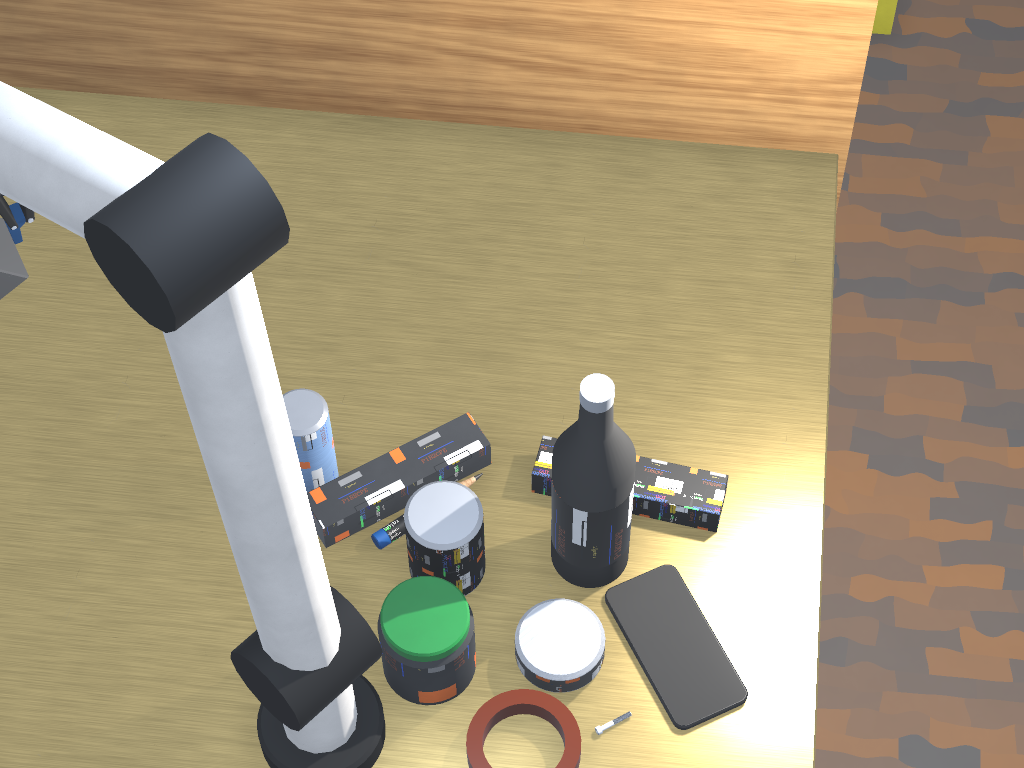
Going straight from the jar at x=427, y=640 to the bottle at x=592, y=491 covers twenty centimetres.
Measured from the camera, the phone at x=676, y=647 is two hundred centimetres away.
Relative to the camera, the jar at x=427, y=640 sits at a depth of one hundred ninety centimetres.
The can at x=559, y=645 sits one hundred ninety-eight centimetres from the camera.
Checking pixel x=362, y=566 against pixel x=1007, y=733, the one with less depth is pixel x=362, y=566.
